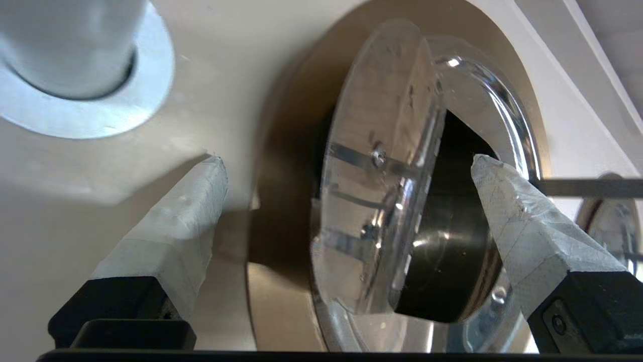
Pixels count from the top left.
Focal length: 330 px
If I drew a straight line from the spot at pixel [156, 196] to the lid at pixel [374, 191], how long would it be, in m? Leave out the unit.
0.085

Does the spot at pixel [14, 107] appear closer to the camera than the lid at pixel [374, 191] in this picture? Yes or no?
yes

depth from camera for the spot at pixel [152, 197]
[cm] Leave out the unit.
12.2

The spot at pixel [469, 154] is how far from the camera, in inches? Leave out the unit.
9.0

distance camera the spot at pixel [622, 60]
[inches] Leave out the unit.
13.9

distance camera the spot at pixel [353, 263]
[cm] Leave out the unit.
13.1

